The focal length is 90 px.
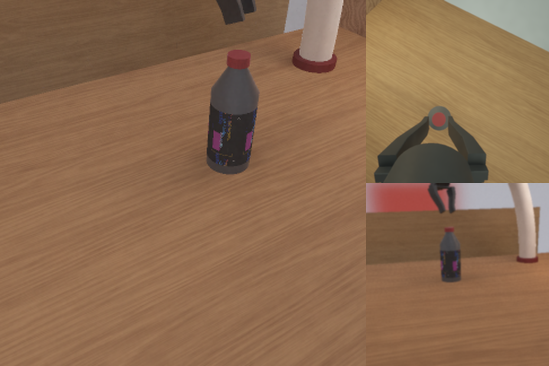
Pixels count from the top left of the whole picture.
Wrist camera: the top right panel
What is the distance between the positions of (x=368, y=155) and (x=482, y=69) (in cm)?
55.9

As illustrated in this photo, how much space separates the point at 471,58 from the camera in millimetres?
442

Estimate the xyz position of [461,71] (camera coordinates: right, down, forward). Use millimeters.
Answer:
(13, -89, 417)

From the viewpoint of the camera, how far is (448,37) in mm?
446

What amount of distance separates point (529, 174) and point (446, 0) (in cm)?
239.3

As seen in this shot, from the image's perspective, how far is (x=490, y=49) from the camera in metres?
0.470

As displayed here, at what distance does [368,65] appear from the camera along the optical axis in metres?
0.347

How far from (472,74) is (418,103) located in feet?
0.884

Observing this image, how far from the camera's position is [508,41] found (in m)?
0.500

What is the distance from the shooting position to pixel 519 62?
1.575ft

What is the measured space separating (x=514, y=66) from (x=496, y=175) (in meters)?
0.456

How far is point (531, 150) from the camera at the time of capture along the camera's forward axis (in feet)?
1.292

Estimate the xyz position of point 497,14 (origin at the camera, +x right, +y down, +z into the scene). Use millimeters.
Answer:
(690, -1384, 1753)

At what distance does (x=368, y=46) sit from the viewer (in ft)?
1.196

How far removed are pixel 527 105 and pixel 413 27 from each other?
637 mm

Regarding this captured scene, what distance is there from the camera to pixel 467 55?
0.441m

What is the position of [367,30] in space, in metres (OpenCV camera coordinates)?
(-0.436, -0.295, 0.381)
